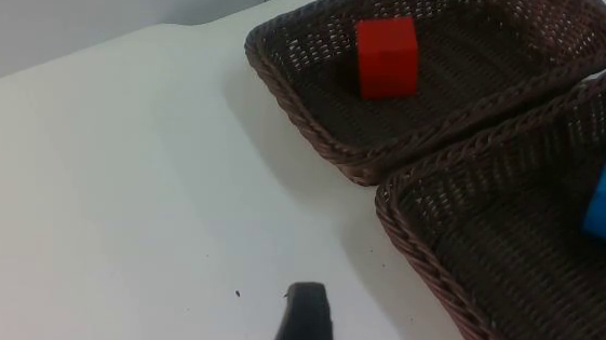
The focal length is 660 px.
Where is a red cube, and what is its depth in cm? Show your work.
Position in the image: (386, 41)
Opposite edges: (385, 19), (390, 96)
Size in the image = sqrt((390 - 385)^2 + (96 - 19)^2) = 77 px
Physical size ≈ 6.7 cm
Distance = focal length * physical size / size in the image = 660 * 6.7 / 77 = 57.4 cm
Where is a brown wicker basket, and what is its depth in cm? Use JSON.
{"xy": [509, 31], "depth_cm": 63.6}
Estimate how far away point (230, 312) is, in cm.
48.7
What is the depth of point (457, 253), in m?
0.486
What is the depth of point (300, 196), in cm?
55.1
